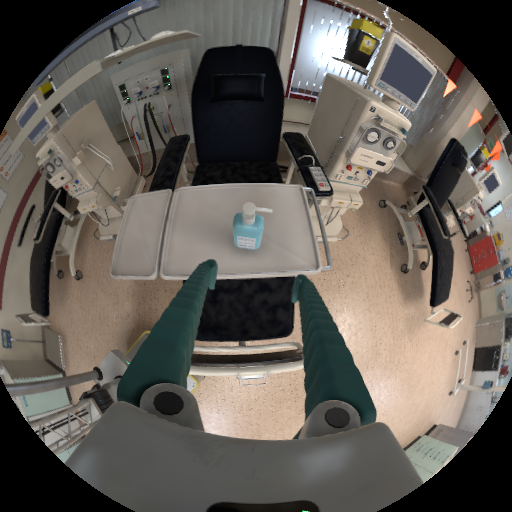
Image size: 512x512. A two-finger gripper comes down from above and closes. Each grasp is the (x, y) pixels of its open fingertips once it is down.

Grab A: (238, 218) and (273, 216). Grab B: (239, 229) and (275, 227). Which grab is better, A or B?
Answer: A

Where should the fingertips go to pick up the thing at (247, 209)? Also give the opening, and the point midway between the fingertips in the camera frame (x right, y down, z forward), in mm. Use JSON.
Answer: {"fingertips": [[238, 216], [273, 215]], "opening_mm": 78, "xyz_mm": [0, -90, 375]}

